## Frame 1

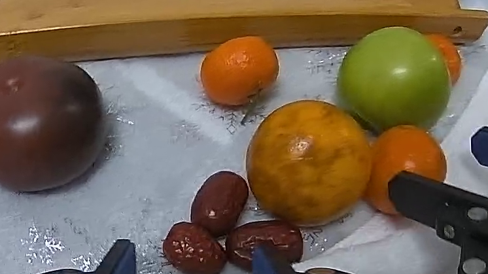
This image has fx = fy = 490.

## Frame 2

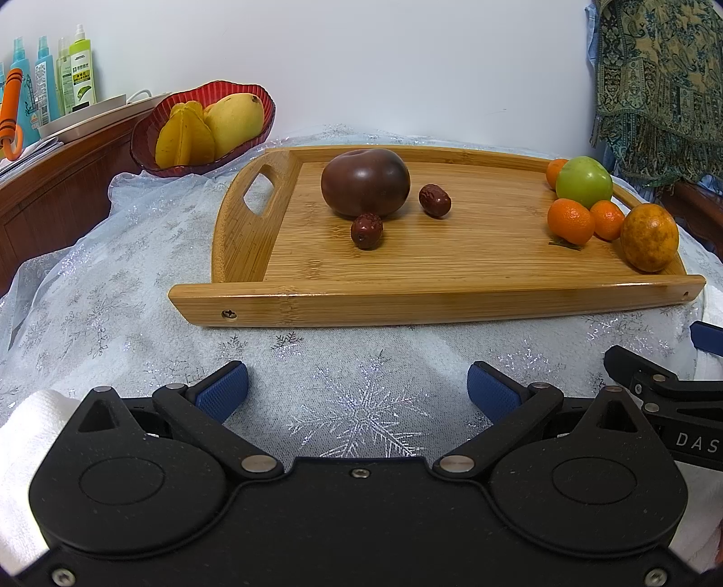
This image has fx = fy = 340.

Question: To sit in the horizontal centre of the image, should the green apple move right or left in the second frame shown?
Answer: left

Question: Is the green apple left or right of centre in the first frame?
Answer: right

